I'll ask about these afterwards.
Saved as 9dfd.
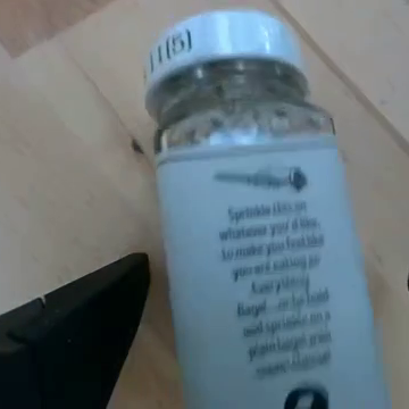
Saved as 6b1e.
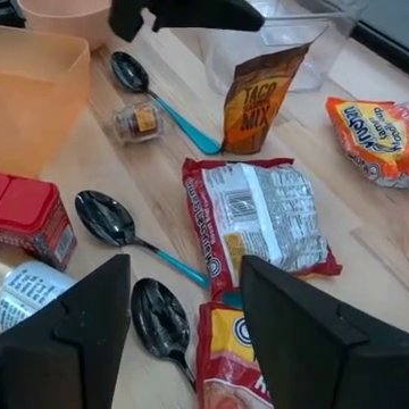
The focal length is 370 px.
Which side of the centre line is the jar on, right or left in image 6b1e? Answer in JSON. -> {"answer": "left"}
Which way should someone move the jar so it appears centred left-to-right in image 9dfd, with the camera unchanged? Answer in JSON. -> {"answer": "left"}
